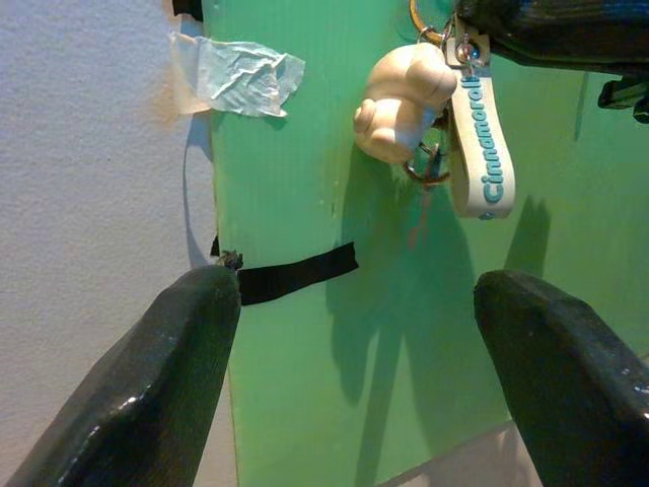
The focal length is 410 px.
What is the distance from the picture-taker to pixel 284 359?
0.685ft

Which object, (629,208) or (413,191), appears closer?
(413,191)

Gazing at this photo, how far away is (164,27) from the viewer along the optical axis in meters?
0.14

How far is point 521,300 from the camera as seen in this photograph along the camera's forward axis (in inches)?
3.27

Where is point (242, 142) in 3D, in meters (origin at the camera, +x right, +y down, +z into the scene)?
(-0.033, -0.039, 0.161)

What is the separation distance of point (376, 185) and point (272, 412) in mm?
131

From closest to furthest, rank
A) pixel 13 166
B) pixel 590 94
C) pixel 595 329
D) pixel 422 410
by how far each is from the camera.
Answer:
pixel 595 329 < pixel 13 166 < pixel 590 94 < pixel 422 410

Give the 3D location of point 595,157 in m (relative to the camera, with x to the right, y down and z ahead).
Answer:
(0.172, -0.055, 0.265)

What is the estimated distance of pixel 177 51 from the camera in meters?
0.14

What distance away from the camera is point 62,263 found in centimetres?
15.7

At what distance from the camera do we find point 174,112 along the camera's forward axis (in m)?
0.15

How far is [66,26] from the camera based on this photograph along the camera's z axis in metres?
0.13

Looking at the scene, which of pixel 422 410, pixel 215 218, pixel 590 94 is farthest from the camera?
pixel 422 410

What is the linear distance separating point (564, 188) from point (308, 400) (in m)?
0.20

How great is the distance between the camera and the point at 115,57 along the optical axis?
137 millimetres

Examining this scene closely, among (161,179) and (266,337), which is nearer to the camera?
(161,179)

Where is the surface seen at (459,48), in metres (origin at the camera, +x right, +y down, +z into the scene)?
(0.044, -0.065, 0.138)

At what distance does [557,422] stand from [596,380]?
13mm

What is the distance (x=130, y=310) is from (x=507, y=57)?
6.94 inches

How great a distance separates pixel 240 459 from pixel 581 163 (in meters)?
0.27

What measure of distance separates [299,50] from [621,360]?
14.2cm

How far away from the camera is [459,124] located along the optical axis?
5.28 inches

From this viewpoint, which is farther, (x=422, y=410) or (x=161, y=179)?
(x=422, y=410)
